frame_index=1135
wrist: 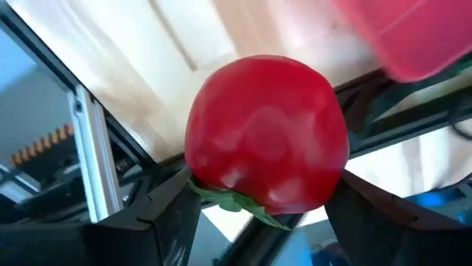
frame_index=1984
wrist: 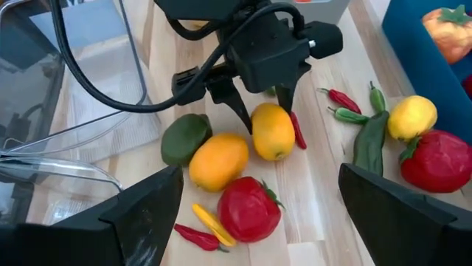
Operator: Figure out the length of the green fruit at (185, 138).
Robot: Approximately 7.6 centimetres.
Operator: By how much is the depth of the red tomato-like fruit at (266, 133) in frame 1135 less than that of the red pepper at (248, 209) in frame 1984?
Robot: 15.3 centimetres.
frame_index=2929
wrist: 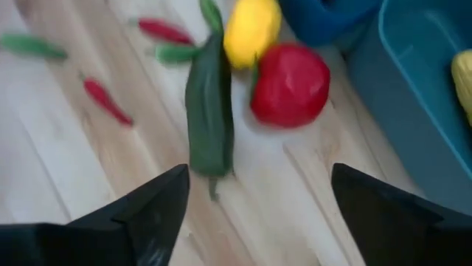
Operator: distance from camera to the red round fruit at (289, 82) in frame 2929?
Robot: Approximately 17.1 centimetres.
